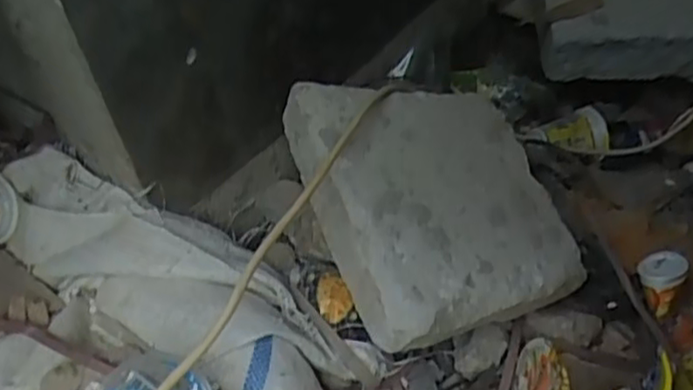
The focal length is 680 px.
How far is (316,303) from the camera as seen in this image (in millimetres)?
631

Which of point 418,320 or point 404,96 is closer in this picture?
point 418,320

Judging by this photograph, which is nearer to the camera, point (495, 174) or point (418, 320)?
point (418, 320)

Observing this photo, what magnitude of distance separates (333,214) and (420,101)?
0.491 feet

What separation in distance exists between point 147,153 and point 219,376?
18.8 cm

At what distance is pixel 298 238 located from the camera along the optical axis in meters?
0.687

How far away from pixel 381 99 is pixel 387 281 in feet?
0.613

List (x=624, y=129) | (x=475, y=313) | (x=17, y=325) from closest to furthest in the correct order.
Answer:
1. (x=17, y=325)
2. (x=475, y=313)
3. (x=624, y=129)

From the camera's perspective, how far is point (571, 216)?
0.708 metres

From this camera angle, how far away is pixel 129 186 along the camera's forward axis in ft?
1.900

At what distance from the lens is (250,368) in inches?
20.92

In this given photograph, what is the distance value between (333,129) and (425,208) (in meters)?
0.103

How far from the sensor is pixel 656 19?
0.948 metres

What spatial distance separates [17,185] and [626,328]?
590mm

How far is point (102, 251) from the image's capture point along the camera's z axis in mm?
564

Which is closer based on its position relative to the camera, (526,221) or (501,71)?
(526,221)

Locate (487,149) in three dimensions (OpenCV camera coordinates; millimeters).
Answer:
(137, -44, 661)

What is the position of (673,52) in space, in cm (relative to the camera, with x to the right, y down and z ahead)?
(40.4, -17.6, 84.2)

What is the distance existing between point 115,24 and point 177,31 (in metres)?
0.053

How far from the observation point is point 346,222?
1.861ft

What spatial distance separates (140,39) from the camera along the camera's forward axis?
0.500m

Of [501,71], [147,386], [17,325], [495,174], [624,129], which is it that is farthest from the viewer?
[501,71]

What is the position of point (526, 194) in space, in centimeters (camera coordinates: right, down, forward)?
(16.9, -0.1, 64.1)
